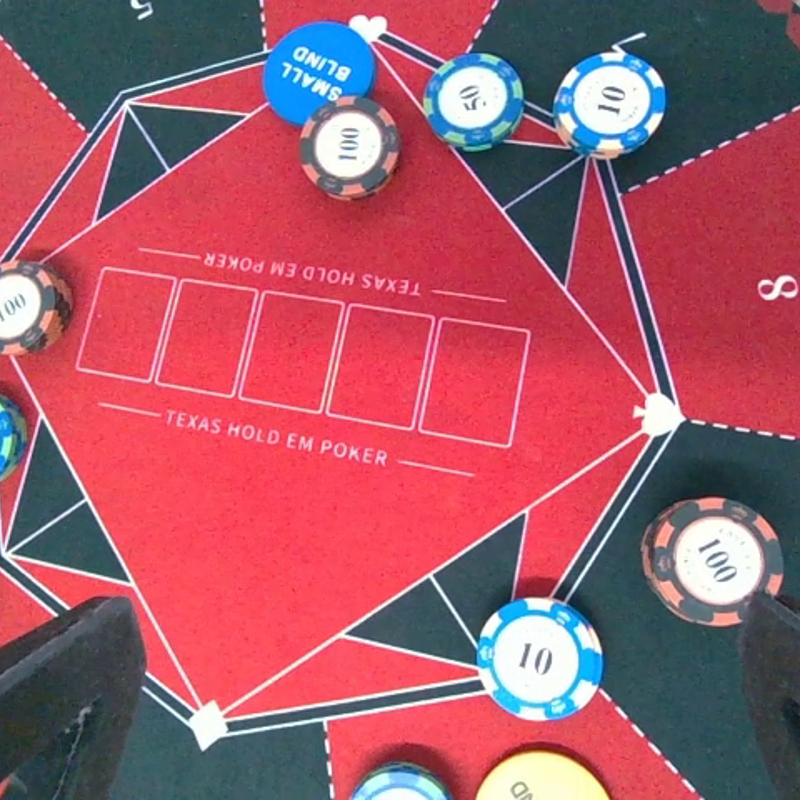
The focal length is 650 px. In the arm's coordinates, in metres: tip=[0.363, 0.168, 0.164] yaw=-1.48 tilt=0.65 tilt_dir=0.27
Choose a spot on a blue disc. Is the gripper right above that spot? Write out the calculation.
Blue disc: at (322, 62)
Going straight down, the gripper lands at: (489, 572)
Error right in the picture ≈ -0.069 m
Error up in the picture ≈ 0.210 m
Picture right, in the arm's axes = (cos(yaw), sin(yaw)) = (cos(-1.48), sin(-1.48)) = (0.091, -0.996)
Picture up, in the arm's axes = (-sin(yaw), cos(yaw)) = (0.996, 0.091)
Move = error right × picture right + error up × picture up = -0.069 × (0.091, -0.996) + 0.210 × (0.996, 0.091) = (0.203, 0.088) m
Target = tip + move = (0.363, 0.168) + (0.203, 0.088) = (0.566, 0.256) m
Length of the move = √(0.203² + 0.088²) = 0.221 m
Lined up (within 0.02 m)? 0.221 ≥ 0.02, so no
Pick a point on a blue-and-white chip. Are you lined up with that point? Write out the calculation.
Blue-and-white chip: at (540, 650)
Going straight down, the gripper lands at: (489, 572)
Error right in the picture ≈ 0.018 m
Error up in the picture ≈ -0.026 m
Picture right, in the arm's axes = (cos(yaw), sin(yaw)) = (cos(-1.48), sin(-1.48)) = (0.091, -0.996)
Picture up, in the arm's axes = (-sin(yaw), cos(yaw)) = (0.996, 0.091)
Move = error right × picture right + error up × picture up = 0.018 × (0.091, -0.996) + (-0.026) × (0.996, 0.091) = (-0.024, -0.020) m
Target = tip + move = (0.363, 0.168) + (-0.024, -0.020) = (0.339, 0.148) m
Length of the move = √((-0.024)² + (-0.020)²) = 0.031 m
Lined up (within 0.02 m)? 0.031 ≥ 0.02, so no
